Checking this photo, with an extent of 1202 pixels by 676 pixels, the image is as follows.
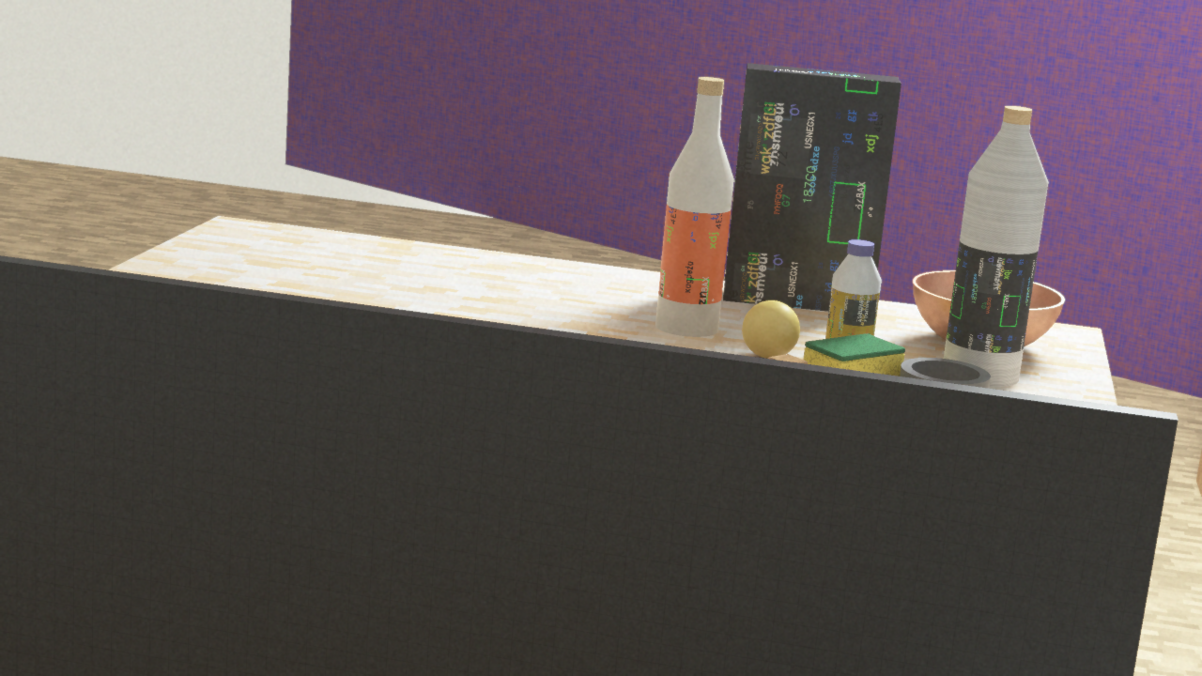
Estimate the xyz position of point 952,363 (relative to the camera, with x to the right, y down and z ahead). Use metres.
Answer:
(0.398, 0.029, 2.137)

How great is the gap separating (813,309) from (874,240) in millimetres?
117

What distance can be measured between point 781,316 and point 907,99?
154.00 inches

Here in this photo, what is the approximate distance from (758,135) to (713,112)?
0.179 metres

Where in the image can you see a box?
[807, 180]

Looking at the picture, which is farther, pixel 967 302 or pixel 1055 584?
pixel 967 302

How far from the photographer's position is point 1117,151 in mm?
5524

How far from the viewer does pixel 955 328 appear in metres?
2.149

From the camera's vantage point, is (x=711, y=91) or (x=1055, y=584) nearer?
(x=1055, y=584)

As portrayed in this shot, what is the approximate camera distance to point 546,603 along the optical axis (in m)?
1.853

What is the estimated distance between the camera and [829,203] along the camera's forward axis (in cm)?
237.3

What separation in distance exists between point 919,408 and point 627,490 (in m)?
0.289

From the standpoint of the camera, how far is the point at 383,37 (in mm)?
7236

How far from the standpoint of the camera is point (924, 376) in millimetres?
2071

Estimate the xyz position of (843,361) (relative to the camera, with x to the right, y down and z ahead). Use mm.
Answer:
(266, 26, 2073)

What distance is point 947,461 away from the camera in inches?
68.36

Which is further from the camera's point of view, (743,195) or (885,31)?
(885,31)

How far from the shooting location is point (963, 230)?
6.997 feet
